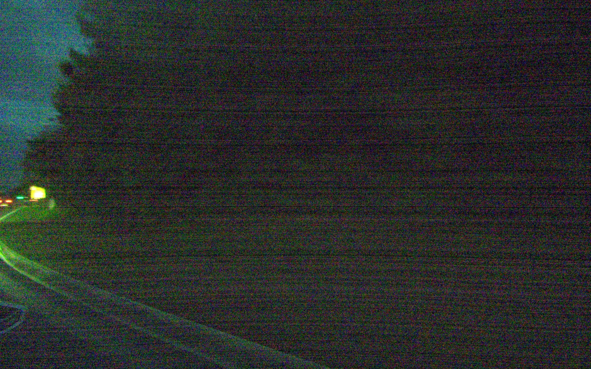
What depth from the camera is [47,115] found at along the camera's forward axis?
40.1m

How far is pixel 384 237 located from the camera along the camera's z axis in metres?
6.32

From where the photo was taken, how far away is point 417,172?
25.2 feet

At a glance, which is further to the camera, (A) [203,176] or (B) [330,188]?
(A) [203,176]

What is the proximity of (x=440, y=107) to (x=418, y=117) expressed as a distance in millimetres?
556

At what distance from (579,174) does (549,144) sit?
2.96ft

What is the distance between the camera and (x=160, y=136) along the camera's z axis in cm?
1188

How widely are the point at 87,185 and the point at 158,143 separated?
15.3m

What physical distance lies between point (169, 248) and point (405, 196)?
6.91 m

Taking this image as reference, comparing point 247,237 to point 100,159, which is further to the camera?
point 100,159

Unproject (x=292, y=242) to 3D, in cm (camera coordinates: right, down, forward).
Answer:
(-8, 120, 729)

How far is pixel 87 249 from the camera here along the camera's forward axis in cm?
833

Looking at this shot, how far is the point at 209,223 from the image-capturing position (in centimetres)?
1023

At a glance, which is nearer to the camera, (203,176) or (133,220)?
(203,176)

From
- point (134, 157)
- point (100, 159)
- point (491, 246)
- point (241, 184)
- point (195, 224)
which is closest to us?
point (491, 246)

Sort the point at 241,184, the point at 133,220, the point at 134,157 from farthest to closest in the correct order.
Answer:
the point at 133,220 > the point at 134,157 > the point at 241,184

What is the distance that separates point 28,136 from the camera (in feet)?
117

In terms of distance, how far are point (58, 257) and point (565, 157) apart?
10.5 meters

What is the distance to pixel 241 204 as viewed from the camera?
9.33 metres

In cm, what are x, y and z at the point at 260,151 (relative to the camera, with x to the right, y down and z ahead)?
(-111, -117, 947)

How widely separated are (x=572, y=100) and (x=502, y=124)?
1.26 meters

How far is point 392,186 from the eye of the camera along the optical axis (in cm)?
709

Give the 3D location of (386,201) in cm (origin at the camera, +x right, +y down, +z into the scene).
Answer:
(217, 27, 724)
